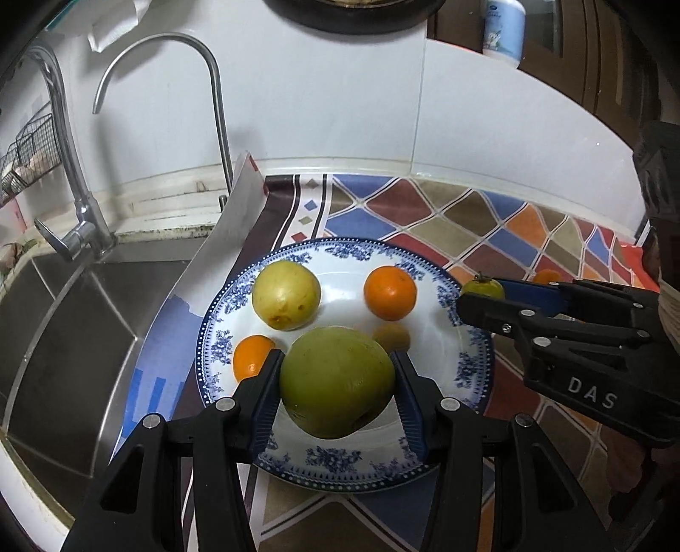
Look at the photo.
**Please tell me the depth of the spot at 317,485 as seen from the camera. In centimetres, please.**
10.6

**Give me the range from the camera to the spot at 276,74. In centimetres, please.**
23.5

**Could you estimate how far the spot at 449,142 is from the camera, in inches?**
11.6

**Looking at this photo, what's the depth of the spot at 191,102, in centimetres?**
24.7

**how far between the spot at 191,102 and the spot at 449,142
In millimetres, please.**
361

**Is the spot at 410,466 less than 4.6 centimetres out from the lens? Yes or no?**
No

